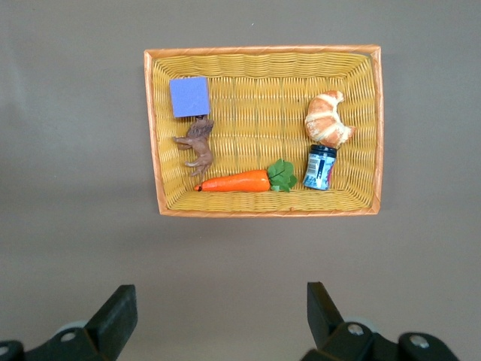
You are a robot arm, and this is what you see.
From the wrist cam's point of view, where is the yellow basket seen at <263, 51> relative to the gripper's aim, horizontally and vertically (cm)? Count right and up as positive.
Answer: 4.8, 23.3
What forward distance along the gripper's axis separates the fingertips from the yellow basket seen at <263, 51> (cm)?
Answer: 33.3
